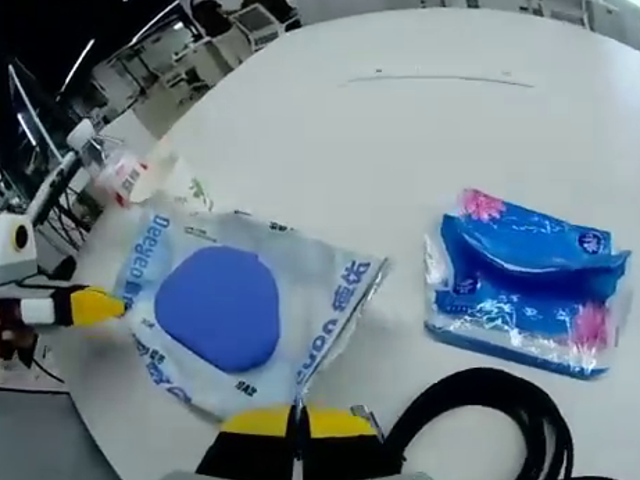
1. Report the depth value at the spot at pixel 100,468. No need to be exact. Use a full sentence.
The spot at pixel 100,468 is at a depth of 149mm.
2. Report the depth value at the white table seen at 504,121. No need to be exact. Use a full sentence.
The white table seen at 504,121 is at a depth of 246mm.
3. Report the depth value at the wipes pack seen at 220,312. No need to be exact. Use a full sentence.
The wipes pack seen at 220,312 is at a depth of 170mm.
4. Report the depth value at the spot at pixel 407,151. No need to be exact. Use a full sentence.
The spot at pixel 407,151 is at a depth of 261mm.
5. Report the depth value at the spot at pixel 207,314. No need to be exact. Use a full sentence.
The spot at pixel 207,314 is at a depth of 173mm.
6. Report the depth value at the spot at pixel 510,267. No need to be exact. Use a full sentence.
The spot at pixel 510,267 is at a depth of 139mm.
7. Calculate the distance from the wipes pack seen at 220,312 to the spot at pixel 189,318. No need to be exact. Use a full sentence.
The real-world distance between the wipes pack seen at 220,312 and the spot at pixel 189,318 is approximately 26mm.
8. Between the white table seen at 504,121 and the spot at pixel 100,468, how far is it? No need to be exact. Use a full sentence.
The 3D distance between the spot at pixel 100,468 and the white table seen at 504,121 comes to 531mm.
